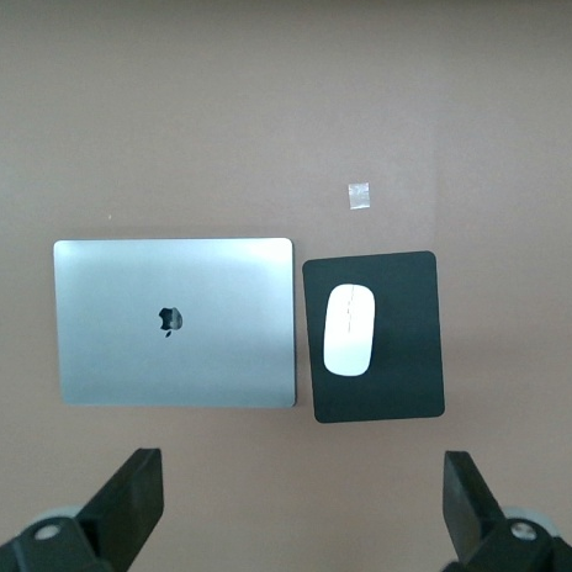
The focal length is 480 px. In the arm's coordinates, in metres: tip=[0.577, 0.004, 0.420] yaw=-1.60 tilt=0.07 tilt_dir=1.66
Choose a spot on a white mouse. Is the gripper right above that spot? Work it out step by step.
White mouse: pixel (350, 301)
Where the gripper would land: (350, 299)
Gap right in the image ≈ 0.000 m
Gap up in the image ≈ -0.002 m
Image right, in the arm's axes = (cos(yaw), sin(yaw)) = (cos(-1.60), sin(-1.60)) = (-0.029, -1.000)
Image up, in the arm's axes = (-sin(yaw), cos(yaw)) = (1.000, -0.029)
Move = gap right · image right + gap up · image up = 0.000 · (-0.029, -1.000) + (-0.002) · (1.000, -0.029) = (-0.002, 0.000) m
Goal = tip + move = (0.577, 0.004) + (-0.002, 0.000) = (0.575, 0.004) m
Distance to move = √((-0.002)² + 0.000²) = 0.002 m
Lined up (within 0.02 m)? 0.002 < 0.02, so yes
